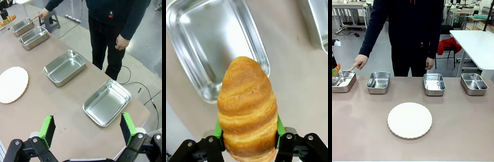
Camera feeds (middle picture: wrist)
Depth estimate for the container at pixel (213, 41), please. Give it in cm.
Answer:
24.2 cm
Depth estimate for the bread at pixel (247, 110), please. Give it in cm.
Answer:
10.0 cm
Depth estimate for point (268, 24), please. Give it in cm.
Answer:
24.7 cm
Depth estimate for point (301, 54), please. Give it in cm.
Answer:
27.8 cm
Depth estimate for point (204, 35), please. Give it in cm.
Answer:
23.4 cm
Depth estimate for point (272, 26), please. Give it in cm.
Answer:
25.0 cm
